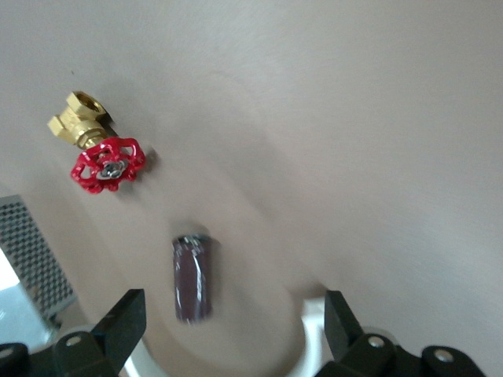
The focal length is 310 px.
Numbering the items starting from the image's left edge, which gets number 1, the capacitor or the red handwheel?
the red handwheel
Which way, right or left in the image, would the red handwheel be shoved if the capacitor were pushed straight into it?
left
